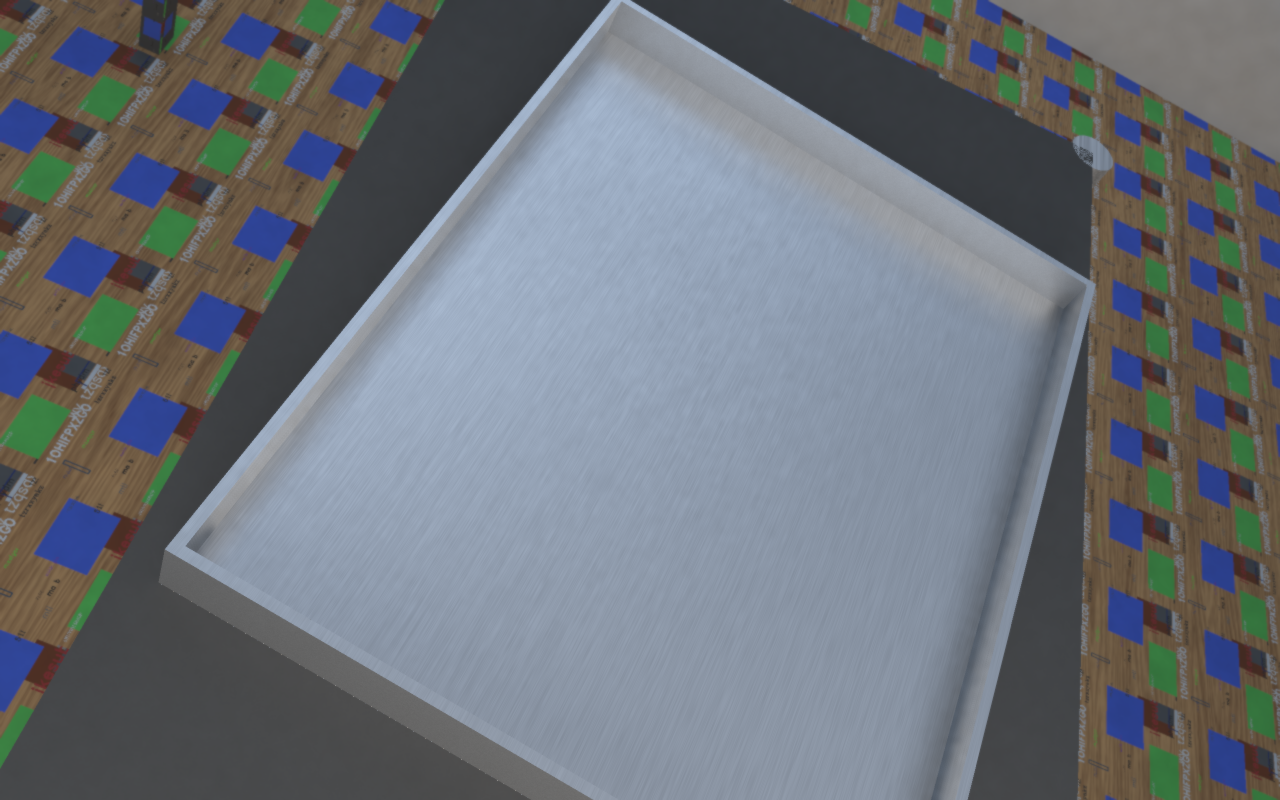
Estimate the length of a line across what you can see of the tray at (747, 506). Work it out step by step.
True span ≈ 22.3 cm
Edge pixels: (381, 283), (1001, 661)
Span in pixels = √((1001 − 381)² + (661 − 283)²) = 726 px
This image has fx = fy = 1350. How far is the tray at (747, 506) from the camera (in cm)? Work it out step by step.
Distance from the camera = focal length × true span ÷ span in pixels = 1350 × 22.3 ÷ 726 = 41.5 cm
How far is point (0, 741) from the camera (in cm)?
161.2
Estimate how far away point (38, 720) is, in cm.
32.3
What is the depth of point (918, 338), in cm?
50.7
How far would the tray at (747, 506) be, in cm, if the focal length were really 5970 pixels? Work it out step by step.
Distance from the camera = focal length × true span ÷ span in pixels = 5970 × 22.3 ÷ 726 = 183.4 cm
